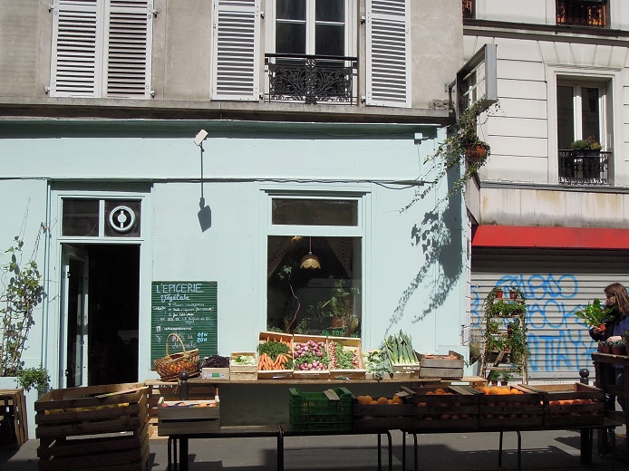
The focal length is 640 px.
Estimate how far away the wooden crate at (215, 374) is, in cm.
819.5
